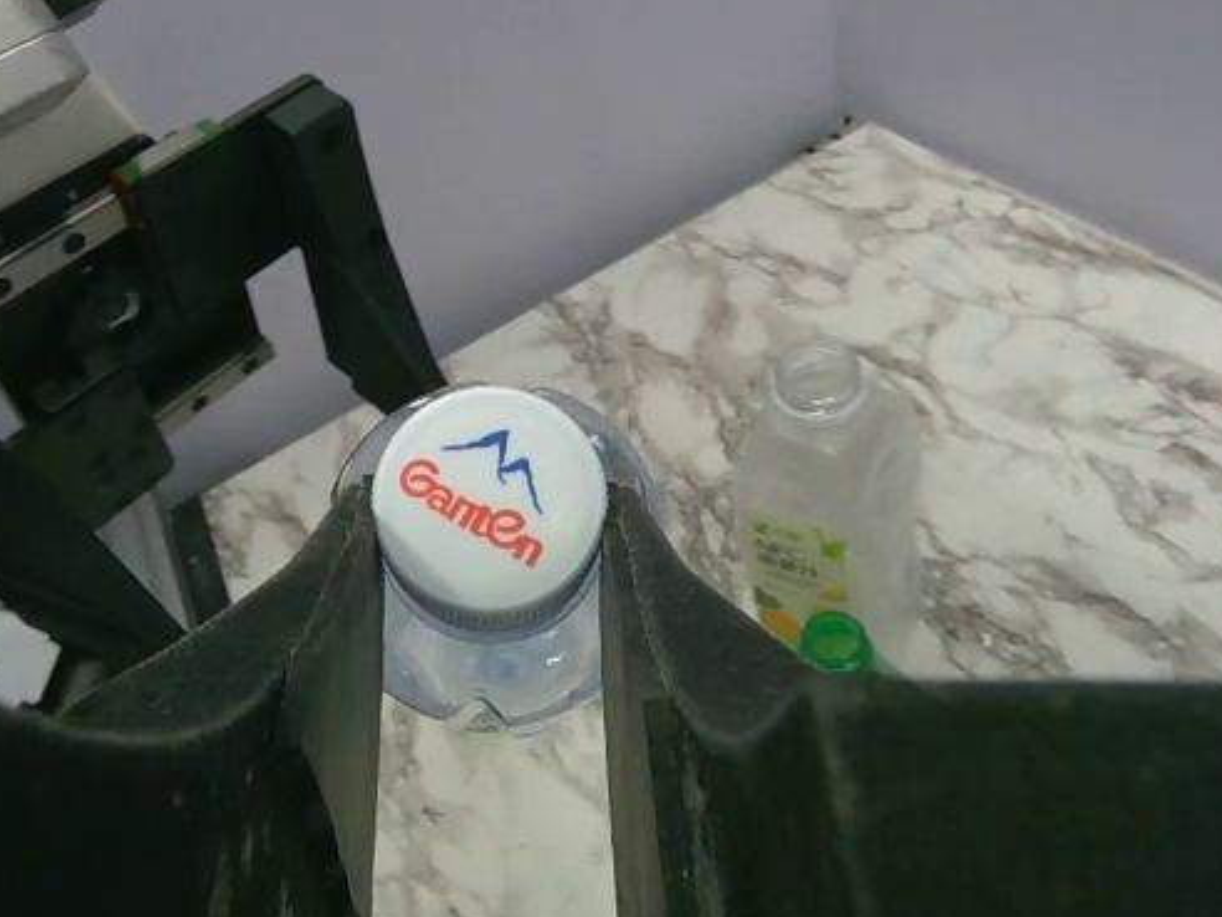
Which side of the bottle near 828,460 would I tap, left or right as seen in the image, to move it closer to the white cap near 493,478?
Right
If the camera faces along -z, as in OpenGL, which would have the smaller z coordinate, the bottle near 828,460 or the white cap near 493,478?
The bottle
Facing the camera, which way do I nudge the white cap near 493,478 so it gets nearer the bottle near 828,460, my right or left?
Left
